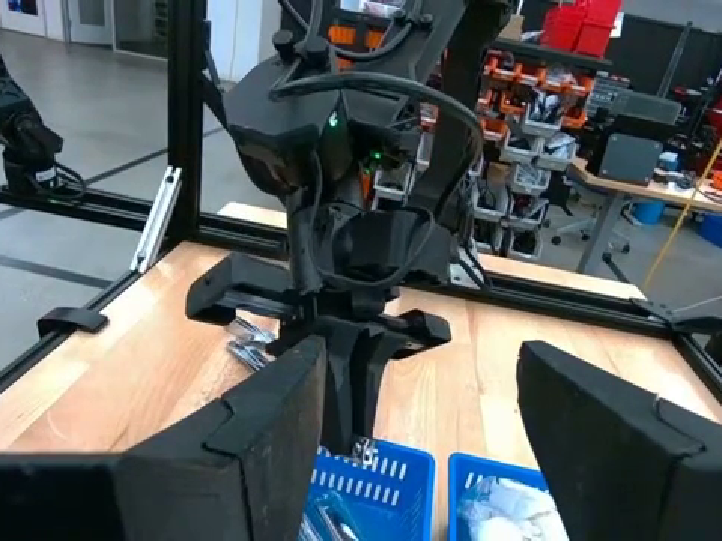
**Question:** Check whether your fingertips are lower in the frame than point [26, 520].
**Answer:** No.

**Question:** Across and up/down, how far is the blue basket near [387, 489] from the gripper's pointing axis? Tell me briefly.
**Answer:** It's 0.1 cm right and 22.2 cm down.

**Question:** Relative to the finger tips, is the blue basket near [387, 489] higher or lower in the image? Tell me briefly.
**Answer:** The blue basket near [387, 489] is lower in the image.

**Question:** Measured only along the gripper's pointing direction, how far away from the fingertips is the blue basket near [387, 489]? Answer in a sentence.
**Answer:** Along the tool axis, the blue basket near [387, 489] sits beyond the tool tip by 18.5 cm.

